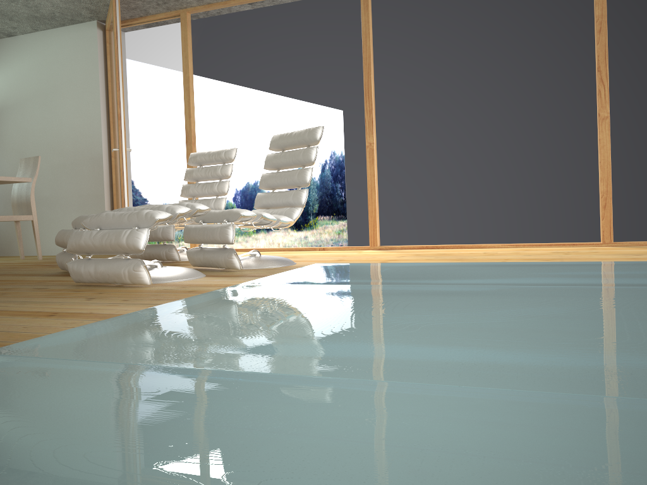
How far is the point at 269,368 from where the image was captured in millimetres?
1235

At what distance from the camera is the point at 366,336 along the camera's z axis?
4.96ft

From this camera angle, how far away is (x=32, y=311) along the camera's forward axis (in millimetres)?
2186

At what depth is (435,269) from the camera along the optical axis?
3.15 m

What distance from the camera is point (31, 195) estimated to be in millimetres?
5397

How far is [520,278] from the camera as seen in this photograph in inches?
104

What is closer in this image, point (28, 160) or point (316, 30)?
point (316, 30)

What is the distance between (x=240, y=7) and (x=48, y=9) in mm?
1884

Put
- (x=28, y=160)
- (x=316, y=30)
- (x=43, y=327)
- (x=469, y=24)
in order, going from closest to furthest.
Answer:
(x=43, y=327) < (x=469, y=24) < (x=316, y=30) < (x=28, y=160)

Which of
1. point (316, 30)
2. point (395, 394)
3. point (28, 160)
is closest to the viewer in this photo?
point (395, 394)

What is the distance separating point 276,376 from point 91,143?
5.41 metres

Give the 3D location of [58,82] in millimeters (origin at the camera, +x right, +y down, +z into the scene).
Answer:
(-2856, -1545, 6034)

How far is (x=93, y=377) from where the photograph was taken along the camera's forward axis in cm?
121

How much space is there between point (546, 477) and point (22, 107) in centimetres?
681

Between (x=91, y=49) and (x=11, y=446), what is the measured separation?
5803 millimetres

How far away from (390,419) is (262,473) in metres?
0.26

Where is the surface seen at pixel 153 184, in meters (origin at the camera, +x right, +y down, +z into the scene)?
(-6.59, -1.62, 21.75)

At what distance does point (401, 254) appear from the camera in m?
4.42

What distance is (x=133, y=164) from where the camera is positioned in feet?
68.8

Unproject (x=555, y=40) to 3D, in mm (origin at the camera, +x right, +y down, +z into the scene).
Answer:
(1853, -1482, 4468)

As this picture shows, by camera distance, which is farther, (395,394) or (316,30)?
(316,30)

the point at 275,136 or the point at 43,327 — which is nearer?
the point at 43,327

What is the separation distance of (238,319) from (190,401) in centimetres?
81
